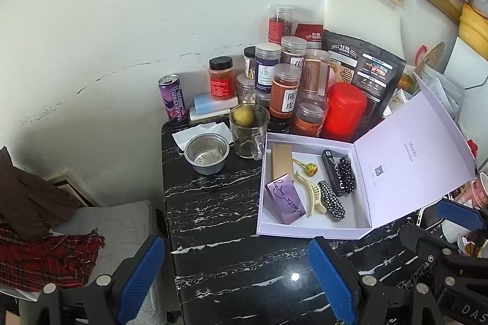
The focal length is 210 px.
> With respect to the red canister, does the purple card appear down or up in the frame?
down
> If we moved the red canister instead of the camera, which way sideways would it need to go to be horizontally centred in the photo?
left
